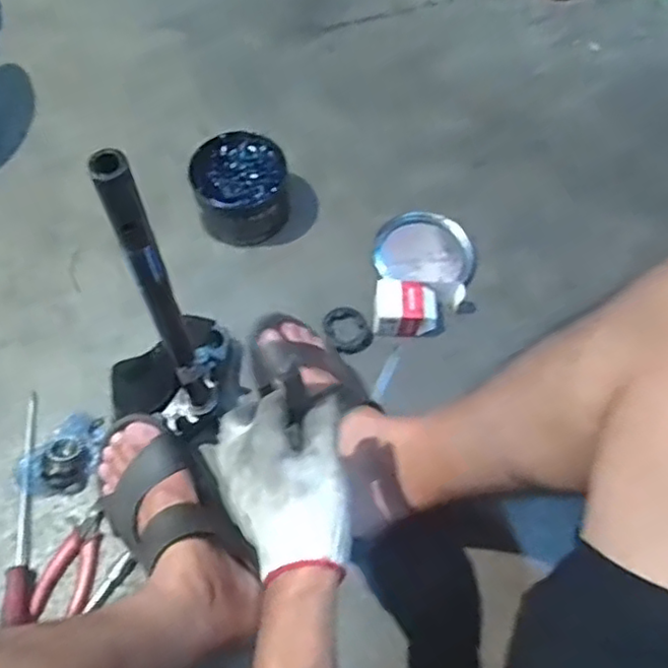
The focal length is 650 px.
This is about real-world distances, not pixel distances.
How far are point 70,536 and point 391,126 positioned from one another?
0.765 meters

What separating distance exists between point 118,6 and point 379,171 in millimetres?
605

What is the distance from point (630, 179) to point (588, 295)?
0.170 metres

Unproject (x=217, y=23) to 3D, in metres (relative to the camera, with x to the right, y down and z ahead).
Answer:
(-0.214, -0.570, 1.145)

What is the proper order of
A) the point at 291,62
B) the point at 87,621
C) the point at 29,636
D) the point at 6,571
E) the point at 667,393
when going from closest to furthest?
1. the point at 667,393
2. the point at 29,636
3. the point at 87,621
4. the point at 6,571
5. the point at 291,62

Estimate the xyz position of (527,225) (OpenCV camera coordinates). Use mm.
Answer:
(272, -155, 939)

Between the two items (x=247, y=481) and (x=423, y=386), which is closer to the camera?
(x=247, y=481)

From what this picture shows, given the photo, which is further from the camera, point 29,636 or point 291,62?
point 291,62

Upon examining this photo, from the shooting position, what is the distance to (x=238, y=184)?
835 mm

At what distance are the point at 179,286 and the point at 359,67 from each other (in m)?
0.500

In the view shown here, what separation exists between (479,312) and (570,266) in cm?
15.6

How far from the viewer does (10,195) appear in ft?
2.976

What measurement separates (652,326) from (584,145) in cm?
72.2

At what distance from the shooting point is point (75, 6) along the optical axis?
1.148 metres

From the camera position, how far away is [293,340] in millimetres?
720

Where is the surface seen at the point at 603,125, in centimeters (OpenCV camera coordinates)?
(42.2, -33.0, 104.4)

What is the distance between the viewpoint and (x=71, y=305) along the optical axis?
33.02 inches

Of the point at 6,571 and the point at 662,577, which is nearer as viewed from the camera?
the point at 662,577

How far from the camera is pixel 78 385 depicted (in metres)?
0.795

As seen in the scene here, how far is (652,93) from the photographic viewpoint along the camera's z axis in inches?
41.62

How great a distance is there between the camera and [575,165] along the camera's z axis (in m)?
0.942

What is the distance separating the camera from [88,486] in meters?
0.722

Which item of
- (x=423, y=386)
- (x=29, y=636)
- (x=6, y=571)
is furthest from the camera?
(x=423, y=386)
